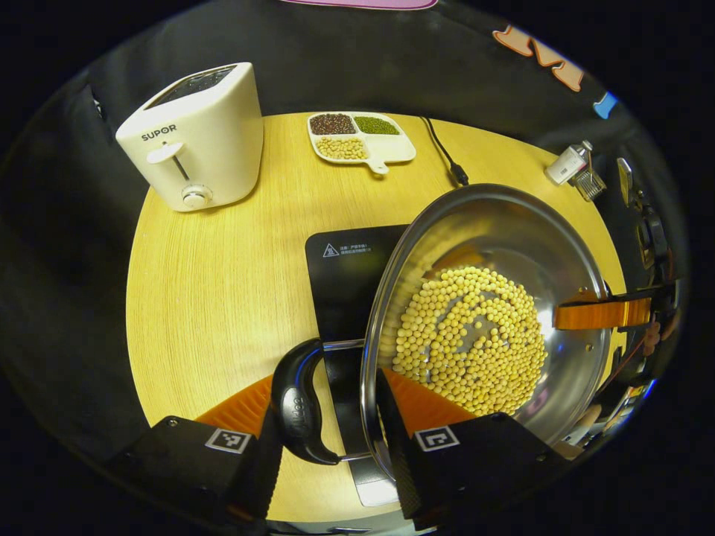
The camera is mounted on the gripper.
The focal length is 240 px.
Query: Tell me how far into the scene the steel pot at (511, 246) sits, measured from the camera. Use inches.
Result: Looks like 8 in.
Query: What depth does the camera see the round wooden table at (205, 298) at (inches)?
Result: That's 8 in.
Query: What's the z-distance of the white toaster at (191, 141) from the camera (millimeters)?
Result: 142 mm or so.
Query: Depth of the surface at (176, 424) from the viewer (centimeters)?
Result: 5 cm or so.
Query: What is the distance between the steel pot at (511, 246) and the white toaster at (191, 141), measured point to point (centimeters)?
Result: I'd say 31 cm.
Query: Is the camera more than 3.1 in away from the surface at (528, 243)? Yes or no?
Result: Yes
